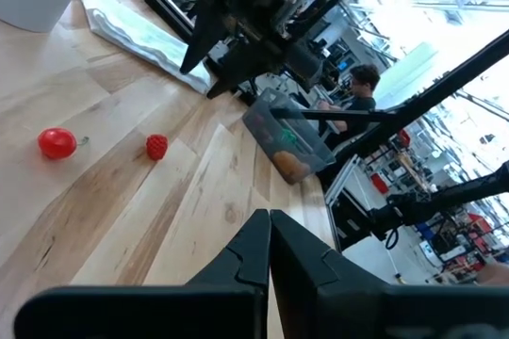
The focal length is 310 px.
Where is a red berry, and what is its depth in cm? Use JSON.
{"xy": [156, 142], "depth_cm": 32.9}
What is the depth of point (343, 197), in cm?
83.8
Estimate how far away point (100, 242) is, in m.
0.227
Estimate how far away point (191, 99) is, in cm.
51.4
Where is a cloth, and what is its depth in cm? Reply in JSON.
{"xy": [117, 24], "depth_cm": 43.6}
